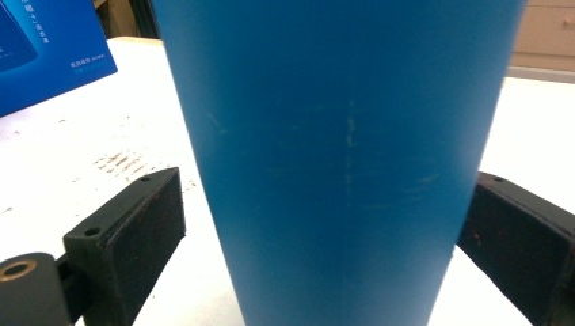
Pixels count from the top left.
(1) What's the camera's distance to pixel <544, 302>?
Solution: 6.3 cm
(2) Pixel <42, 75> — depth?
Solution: 36.3 cm
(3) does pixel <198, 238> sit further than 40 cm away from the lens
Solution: no
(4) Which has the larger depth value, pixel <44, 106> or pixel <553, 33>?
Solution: pixel <553, 33>
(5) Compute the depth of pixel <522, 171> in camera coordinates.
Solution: 20.3 cm
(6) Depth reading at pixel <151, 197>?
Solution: 7.5 cm
